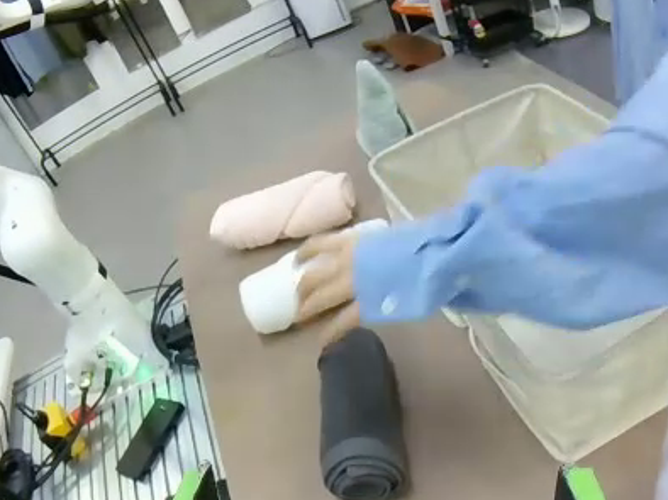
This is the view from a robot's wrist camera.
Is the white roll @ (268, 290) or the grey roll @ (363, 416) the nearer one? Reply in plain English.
I'd say the grey roll.

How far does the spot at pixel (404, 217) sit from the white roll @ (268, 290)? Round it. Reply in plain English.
About 8 inches, straight-line.

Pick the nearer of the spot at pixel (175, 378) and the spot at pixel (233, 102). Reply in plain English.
The spot at pixel (175, 378) sits closer.

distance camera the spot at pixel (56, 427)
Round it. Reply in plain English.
About 39 inches.

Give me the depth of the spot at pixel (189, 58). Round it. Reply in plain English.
168 inches or so.

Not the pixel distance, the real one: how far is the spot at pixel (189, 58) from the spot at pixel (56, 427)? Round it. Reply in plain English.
Somewhere around 147 inches.

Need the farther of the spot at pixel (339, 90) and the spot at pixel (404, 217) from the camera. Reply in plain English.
The spot at pixel (339, 90) lies farther out.

